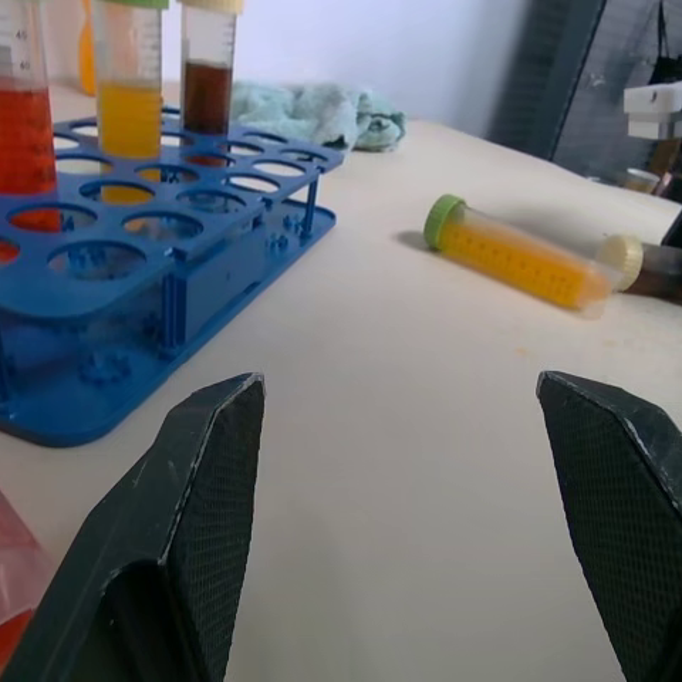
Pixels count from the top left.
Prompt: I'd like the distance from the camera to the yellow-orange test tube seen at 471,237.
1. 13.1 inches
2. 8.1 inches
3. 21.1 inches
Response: 1

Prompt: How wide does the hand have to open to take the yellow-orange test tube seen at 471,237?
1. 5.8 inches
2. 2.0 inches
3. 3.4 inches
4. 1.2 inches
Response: 4

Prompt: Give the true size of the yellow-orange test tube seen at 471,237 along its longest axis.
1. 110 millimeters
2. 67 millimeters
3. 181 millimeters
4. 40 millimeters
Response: 1

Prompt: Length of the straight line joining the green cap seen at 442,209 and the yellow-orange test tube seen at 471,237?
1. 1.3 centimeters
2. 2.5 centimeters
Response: 2

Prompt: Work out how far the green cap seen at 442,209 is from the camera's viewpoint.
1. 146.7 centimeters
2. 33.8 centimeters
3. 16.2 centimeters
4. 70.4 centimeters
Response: 2

